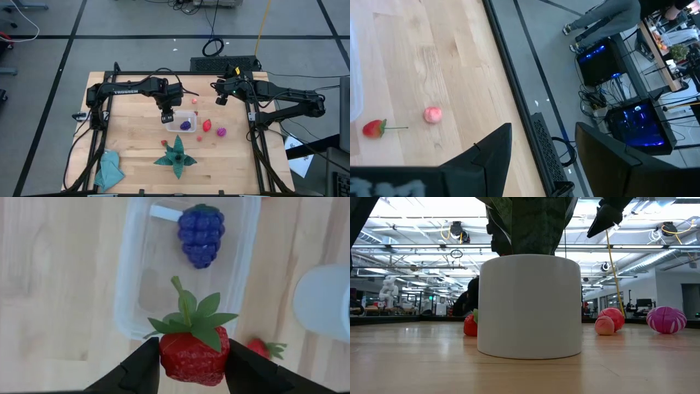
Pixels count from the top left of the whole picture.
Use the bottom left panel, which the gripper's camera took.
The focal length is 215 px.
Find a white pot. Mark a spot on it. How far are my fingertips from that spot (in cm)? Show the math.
Where the fingertips would meet: at (194, 350), depth ≈ 11.0 cm
White pot: at (341, 299), depth ≈ 21.7 cm
Forward = object depth − fingertip depth = 21.7 − 11.0 = 10.7 cm
Right of the fingertips ≈ 16.0 cm
Down from the fingertips ≈ -3.2 cm
Distance = √(forward² + right² + down²) = √(10.7² + 16.0² + (-3.2)²) = 19.5 cm
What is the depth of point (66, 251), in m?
0.231
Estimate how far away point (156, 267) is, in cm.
25.0
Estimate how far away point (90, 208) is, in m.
0.230
